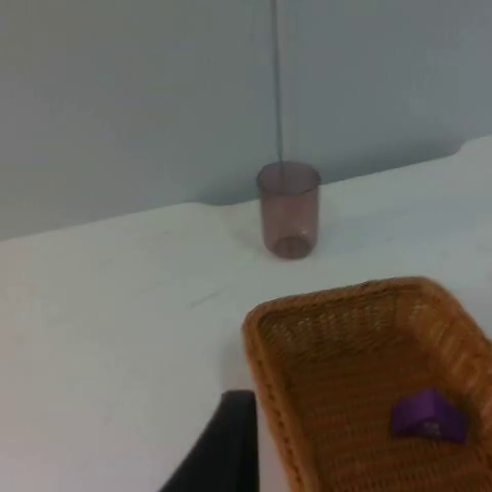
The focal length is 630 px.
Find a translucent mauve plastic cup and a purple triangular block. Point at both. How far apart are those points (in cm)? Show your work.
Translucent mauve plastic cup: pixel (290, 210), depth ≈ 68.8 cm
Purple triangular block: pixel (426, 415), depth ≈ 51.4 cm
Offset across the image ≈ 20.8 cm
Depth offset = 68.8 − 51.4 = 17.4 cm
Total distance = √(offset across the image² + depth offset²) = √(20.8² + 17.4²) = 27.1 cm
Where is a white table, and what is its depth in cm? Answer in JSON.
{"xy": [69, 328], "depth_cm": 66.0}
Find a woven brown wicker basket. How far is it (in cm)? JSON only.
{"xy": [283, 359], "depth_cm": 59.0}
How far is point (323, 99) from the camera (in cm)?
82.2
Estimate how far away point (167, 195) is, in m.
0.83
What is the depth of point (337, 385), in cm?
57.5
